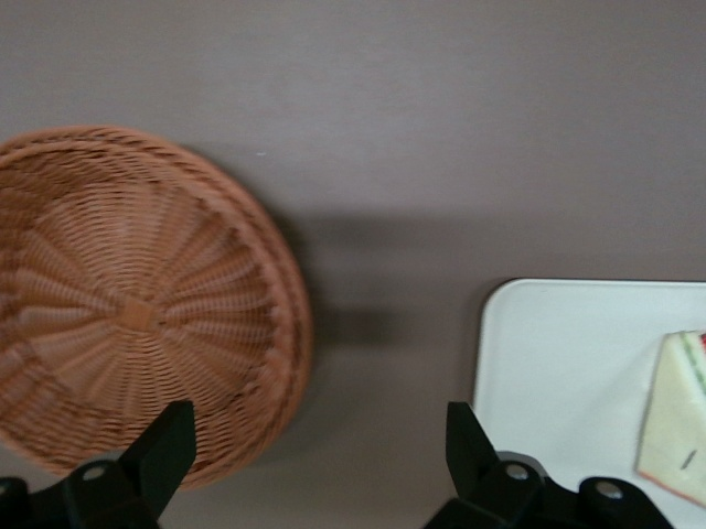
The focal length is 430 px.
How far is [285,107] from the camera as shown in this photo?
0.328 meters

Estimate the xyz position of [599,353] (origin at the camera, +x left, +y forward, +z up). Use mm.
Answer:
(-214, 374, -73)

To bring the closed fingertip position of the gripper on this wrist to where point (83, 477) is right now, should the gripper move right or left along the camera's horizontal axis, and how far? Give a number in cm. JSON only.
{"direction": "left", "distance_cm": 5.3}

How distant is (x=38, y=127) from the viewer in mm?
333

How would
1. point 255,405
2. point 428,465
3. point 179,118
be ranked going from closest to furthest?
point 179,118 < point 255,405 < point 428,465

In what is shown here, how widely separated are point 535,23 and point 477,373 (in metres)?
0.282

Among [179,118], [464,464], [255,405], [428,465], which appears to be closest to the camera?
[464,464]

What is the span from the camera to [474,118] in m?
0.329

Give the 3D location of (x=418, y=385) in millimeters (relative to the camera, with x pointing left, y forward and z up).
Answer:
(-57, 386, -104)

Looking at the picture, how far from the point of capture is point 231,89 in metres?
0.325

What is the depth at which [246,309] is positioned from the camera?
35.1 cm

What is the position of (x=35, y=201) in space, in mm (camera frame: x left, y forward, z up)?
(246, 327, 53)

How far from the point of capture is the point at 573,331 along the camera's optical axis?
370 mm

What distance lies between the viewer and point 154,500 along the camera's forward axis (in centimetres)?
11.9

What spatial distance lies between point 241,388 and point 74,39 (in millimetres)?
301

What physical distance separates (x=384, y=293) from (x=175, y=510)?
30.7cm

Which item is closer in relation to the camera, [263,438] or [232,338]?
[263,438]

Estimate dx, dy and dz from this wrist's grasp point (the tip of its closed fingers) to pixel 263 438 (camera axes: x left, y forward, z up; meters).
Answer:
(0.061, 0.174, -0.081)

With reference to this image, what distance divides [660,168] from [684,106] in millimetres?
47

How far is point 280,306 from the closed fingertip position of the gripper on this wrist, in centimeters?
15.3

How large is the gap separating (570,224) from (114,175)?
361mm

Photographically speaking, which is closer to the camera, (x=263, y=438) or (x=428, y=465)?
(x=263, y=438)

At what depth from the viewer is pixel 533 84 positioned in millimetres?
322

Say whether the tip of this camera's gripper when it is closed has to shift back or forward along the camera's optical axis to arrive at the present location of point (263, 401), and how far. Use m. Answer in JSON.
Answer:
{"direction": "forward", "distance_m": 0.185}

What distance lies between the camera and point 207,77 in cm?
32.3

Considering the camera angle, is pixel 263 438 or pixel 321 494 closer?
pixel 263 438

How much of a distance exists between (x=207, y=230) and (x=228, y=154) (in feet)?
0.204
